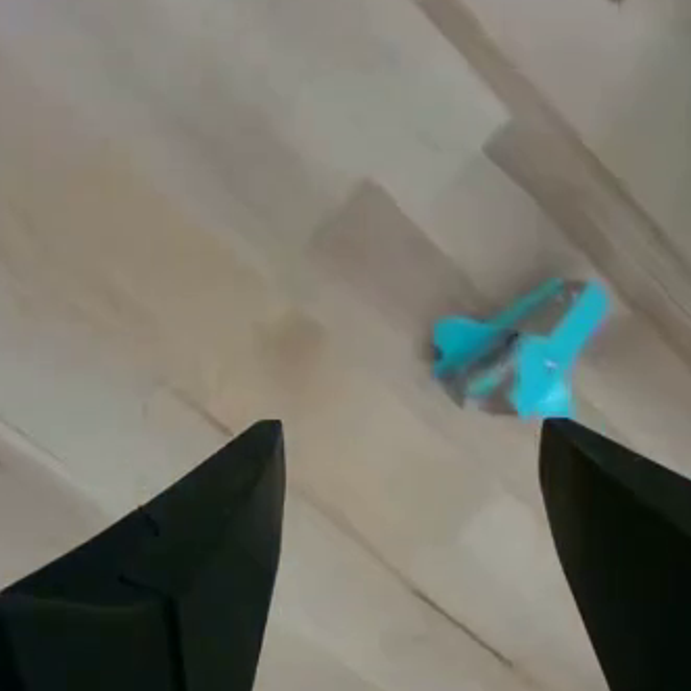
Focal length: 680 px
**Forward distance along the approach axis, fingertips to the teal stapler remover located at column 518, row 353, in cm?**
The teal stapler remover located at column 518, row 353 is 8.8 cm ahead.

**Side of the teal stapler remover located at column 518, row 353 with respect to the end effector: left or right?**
Right, as far as I can tell.

